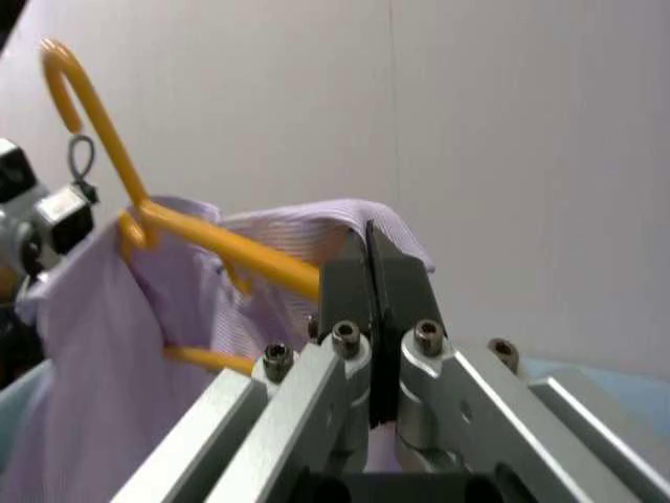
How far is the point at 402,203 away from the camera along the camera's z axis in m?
0.648

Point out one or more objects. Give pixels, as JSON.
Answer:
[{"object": "yellow hanger", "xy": [187, 225]}]
